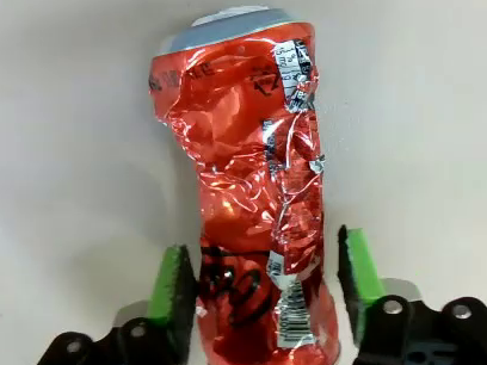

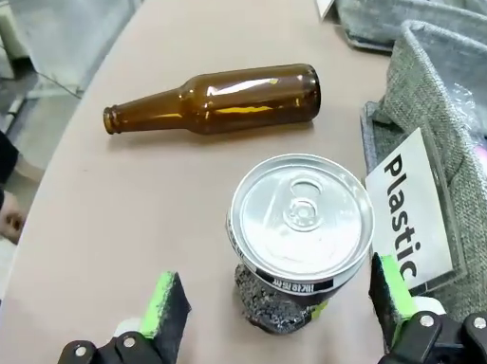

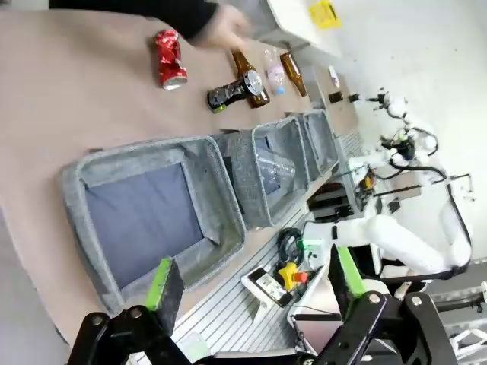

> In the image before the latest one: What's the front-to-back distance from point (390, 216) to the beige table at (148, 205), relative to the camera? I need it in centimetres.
4.3 centimeters
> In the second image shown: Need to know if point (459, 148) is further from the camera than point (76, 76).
no
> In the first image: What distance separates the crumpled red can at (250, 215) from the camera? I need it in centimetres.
13.3 centimeters
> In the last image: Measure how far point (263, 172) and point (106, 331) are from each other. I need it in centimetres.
62.6 centimeters
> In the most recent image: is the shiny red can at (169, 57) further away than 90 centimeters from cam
no
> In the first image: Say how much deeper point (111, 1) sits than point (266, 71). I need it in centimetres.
3.3 centimeters
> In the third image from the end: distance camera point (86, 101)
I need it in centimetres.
15.8 centimeters
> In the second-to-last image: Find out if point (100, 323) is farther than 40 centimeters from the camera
no
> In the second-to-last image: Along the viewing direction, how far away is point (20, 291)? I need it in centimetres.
22.7 centimeters
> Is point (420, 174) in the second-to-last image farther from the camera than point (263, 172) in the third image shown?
no
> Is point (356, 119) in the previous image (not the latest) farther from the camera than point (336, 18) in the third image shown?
no
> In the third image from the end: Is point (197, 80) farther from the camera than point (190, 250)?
no
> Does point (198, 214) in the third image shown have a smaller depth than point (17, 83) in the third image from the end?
no
